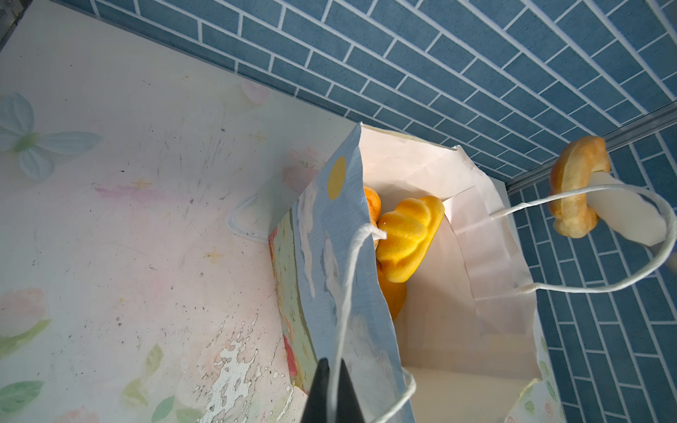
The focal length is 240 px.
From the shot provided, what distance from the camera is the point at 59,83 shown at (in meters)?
0.331

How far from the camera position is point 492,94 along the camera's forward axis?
1.676 ft

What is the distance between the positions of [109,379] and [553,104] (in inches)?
35.47

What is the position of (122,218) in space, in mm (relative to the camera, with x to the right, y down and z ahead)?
(-274, -16, 315)

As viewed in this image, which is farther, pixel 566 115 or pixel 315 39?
pixel 566 115

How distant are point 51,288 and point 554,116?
0.951 metres

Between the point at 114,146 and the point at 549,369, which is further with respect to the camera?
the point at 549,369

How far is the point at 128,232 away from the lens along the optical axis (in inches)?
12.33

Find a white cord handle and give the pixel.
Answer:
(346, 293)

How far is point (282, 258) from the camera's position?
30.8 cm

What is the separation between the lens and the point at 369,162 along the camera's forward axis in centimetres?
20.0

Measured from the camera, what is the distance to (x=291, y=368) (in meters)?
0.328

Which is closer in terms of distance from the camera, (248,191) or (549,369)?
(248,191)

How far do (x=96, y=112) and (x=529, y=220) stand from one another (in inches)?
42.53

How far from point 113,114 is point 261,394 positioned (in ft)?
1.412

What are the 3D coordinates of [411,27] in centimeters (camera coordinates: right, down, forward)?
(13.7, -31.9, 39.9)

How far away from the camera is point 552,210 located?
0.279 meters

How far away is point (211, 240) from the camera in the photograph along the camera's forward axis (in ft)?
1.152
